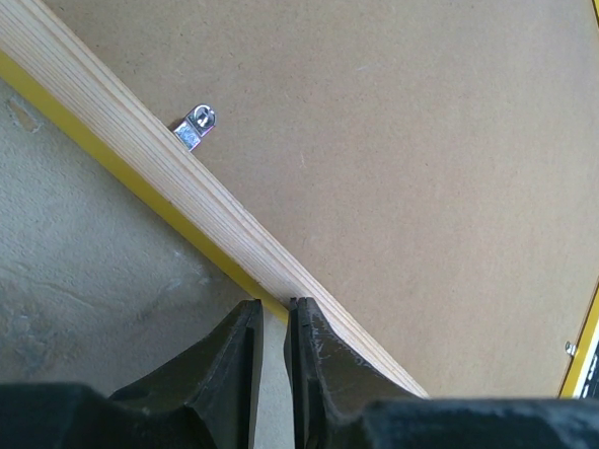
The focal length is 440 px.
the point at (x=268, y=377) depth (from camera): 0.165 m
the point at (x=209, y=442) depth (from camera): 0.065 m
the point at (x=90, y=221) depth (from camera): 0.123 m
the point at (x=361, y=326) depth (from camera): 0.168 m
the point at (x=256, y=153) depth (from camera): 0.148 m
